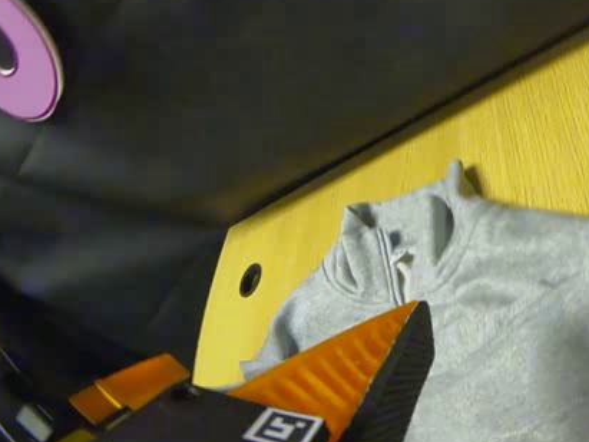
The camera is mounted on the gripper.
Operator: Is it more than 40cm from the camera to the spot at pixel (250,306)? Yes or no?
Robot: yes
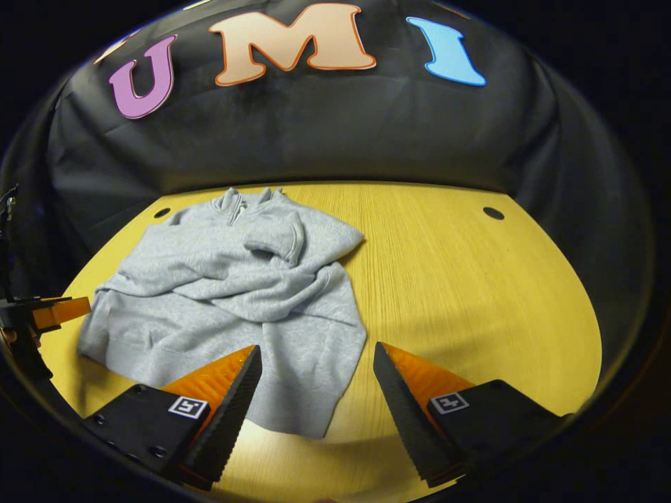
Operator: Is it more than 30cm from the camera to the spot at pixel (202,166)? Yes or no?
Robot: yes
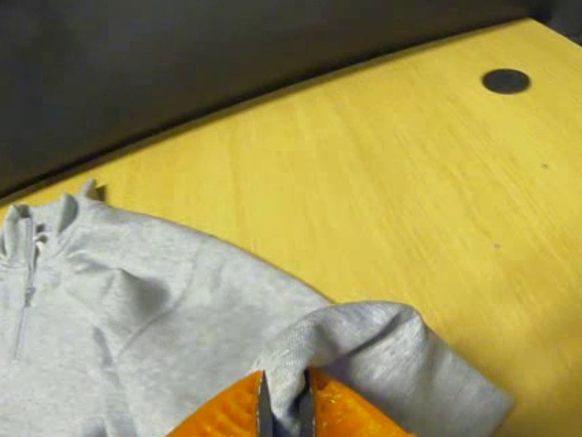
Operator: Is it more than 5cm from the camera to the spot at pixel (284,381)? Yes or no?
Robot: yes
